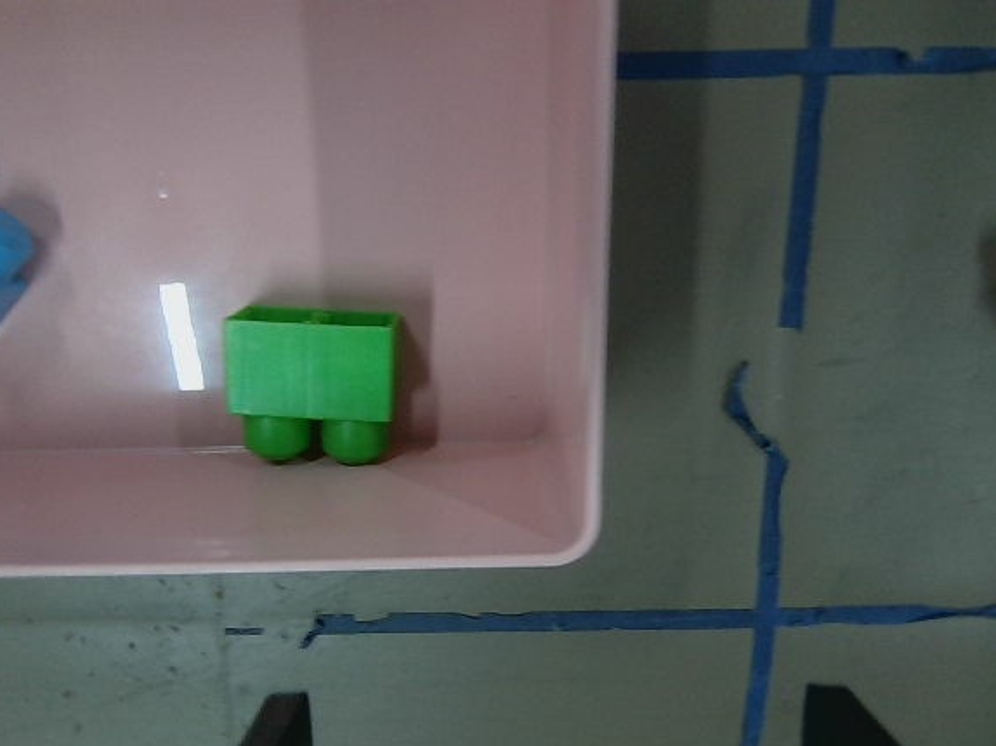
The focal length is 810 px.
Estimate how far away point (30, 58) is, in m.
0.31
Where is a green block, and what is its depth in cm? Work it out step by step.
Position in the image: (321, 365)
Edge pixels: (228, 380), (394, 390)
Apparent size = sqrt((394 - 228)**2 + (390 - 380)**2) = 166 px
Physical size ~ 6.4 cm
Depth = focal length * physical size / apparent size = 810 * 6.4 / 166 = 31.2 cm
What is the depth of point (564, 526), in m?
0.27
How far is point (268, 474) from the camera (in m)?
0.32
